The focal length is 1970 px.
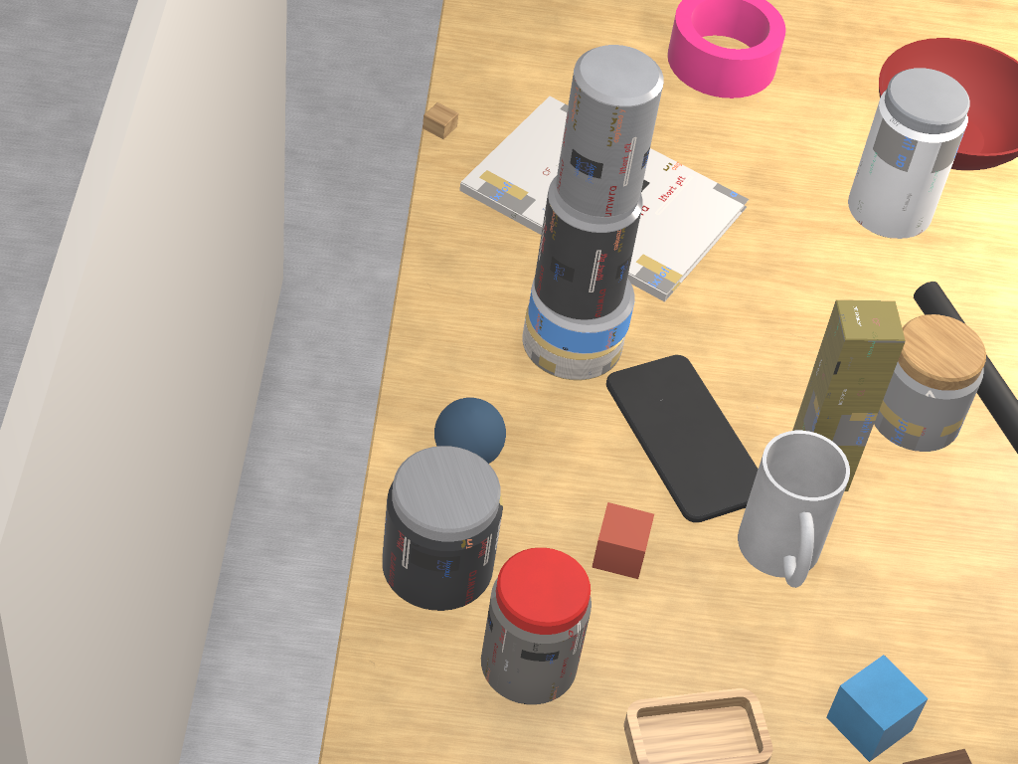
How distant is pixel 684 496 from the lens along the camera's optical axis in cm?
155.8

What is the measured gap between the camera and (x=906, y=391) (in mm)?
1572

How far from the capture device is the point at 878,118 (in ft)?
5.597

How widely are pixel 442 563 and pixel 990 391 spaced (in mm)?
516

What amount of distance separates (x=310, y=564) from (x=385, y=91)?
809mm

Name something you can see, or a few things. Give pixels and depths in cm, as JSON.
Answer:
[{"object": "phone", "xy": [685, 437], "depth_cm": 159.7}]

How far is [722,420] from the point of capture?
1612 millimetres

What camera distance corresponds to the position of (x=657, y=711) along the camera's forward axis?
143.0cm

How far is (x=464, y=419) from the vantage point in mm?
1527

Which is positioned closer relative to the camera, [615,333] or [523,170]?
[615,333]

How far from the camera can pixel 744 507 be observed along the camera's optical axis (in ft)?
5.131

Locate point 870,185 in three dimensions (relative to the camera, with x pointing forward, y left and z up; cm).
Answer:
(174.4, -32.0, 17.4)

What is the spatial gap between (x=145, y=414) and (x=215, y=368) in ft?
1.292

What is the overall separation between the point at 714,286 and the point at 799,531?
31.3cm

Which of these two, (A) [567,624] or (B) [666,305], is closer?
(A) [567,624]

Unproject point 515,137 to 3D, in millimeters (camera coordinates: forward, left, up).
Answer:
(1801, -6, 223)

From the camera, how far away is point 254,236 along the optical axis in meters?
2.143

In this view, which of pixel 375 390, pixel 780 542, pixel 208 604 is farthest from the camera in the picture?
pixel 375 390
